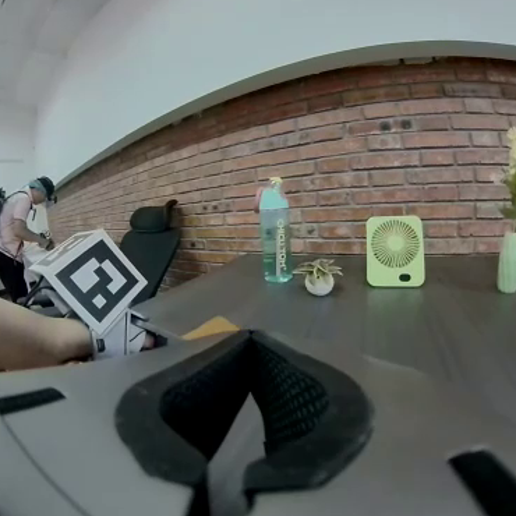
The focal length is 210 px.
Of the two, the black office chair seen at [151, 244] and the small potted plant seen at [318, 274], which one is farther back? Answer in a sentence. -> That would be the black office chair.
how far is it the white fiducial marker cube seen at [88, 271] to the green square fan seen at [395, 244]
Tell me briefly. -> Best guess: 54.2 centimeters.
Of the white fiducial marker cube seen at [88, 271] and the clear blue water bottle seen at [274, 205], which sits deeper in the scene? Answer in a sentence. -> It would be the clear blue water bottle.
